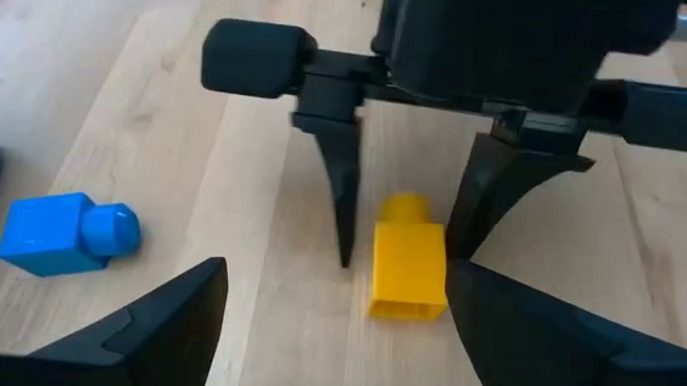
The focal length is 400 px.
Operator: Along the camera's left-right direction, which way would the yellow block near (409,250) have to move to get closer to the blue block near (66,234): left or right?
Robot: left
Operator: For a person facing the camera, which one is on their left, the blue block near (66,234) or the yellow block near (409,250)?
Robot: the yellow block
